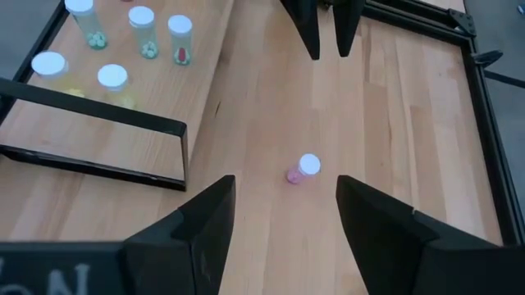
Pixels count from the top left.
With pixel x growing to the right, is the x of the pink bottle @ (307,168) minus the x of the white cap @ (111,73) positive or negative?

positive

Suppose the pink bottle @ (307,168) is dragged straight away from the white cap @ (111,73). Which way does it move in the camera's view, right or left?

right

